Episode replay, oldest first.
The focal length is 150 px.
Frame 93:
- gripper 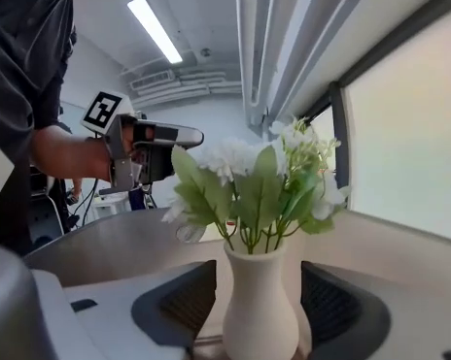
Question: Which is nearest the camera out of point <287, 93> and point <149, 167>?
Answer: Point <149, 167>.

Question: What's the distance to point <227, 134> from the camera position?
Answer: About 9.6 feet.

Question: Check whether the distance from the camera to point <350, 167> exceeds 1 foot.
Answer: Yes.

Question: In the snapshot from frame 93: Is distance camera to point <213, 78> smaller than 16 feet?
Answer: Yes.

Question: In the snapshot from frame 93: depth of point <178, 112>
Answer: About 10.0 feet.

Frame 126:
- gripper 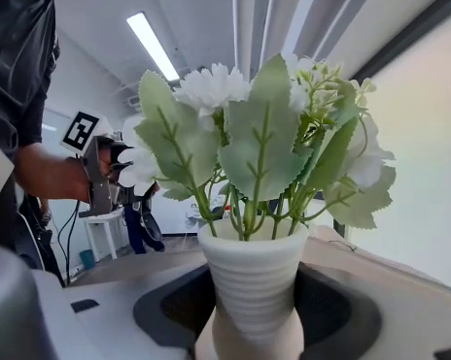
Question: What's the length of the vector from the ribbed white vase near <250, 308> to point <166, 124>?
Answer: About 0.4 feet.

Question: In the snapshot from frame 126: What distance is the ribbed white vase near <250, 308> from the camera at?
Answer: About 0.2 feet.

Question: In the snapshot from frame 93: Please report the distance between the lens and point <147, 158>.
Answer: About 0.8 feet.

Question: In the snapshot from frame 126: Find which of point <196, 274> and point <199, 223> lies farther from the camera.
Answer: Point <199, 223>.

